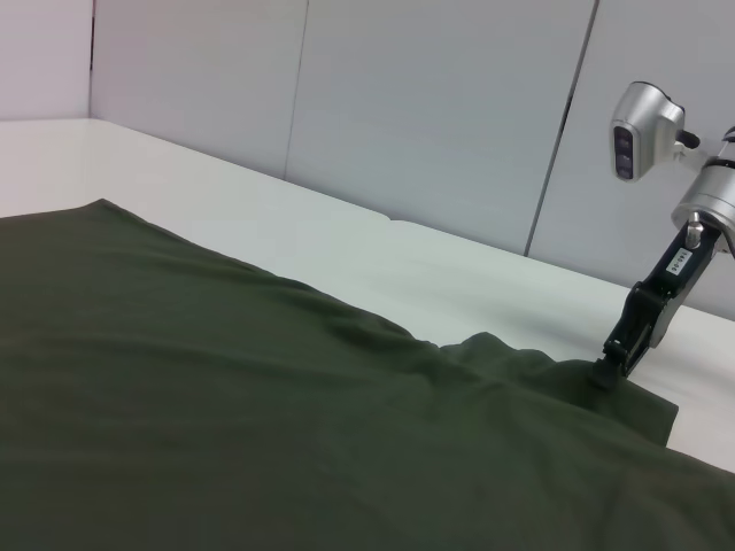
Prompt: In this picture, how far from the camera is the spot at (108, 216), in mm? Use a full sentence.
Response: The depth of the spot at (108, 216) is 723 millimetres.

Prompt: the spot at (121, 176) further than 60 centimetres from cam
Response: yes

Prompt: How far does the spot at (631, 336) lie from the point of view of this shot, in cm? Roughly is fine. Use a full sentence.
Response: From the lens, the spot at (631, 336) is about 53 centimetres away.

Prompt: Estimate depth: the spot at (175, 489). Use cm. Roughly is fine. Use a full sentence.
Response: Along the camera's viewing axis, the spot at (175, 489) is 36 centimetres out.

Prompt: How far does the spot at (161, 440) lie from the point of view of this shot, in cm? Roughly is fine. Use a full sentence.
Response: The range from the camera to the spot at (161, 440) is 40 centimetres.

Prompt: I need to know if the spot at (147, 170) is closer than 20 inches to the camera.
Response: no

